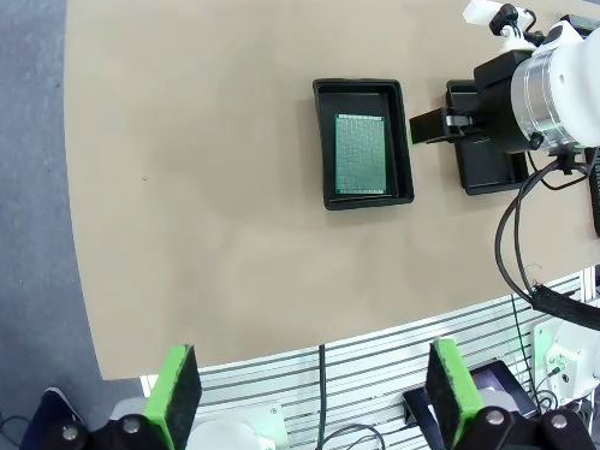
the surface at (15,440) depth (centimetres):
128.0
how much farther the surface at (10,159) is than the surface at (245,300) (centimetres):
68.9
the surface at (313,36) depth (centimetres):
62.7
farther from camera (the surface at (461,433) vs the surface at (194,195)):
surface at (194,195)
